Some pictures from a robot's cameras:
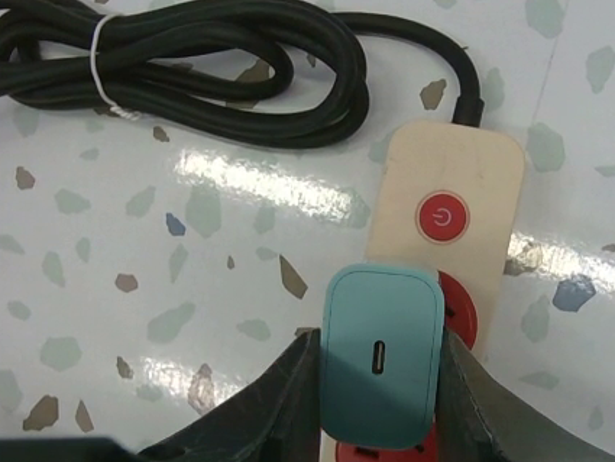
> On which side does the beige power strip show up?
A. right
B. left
A
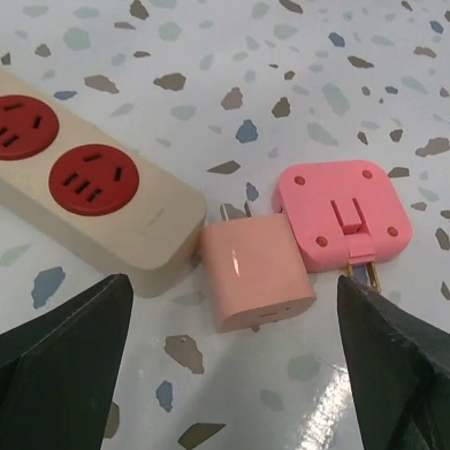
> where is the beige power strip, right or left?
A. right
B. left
B
